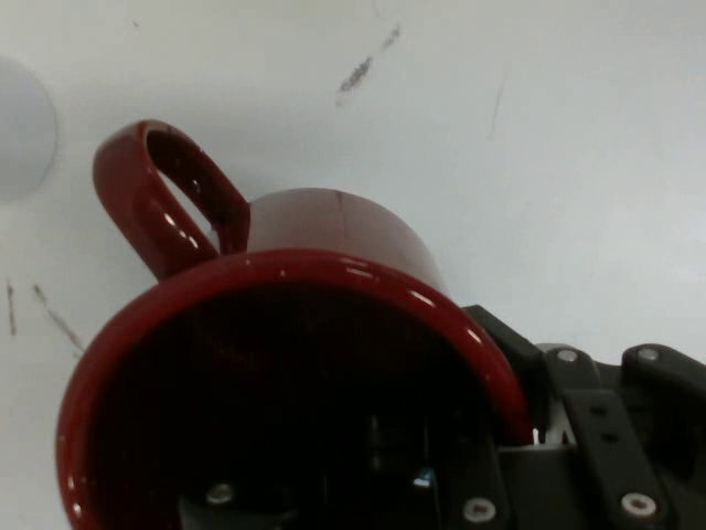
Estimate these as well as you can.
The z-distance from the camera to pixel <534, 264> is 326 mm.
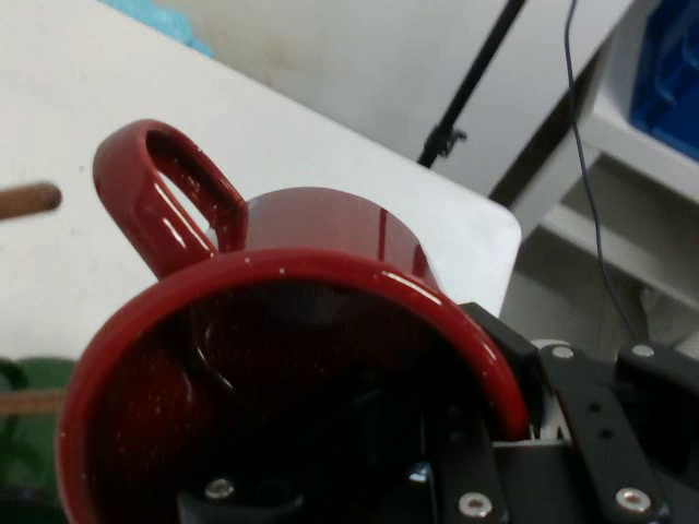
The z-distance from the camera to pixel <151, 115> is 599 mm.
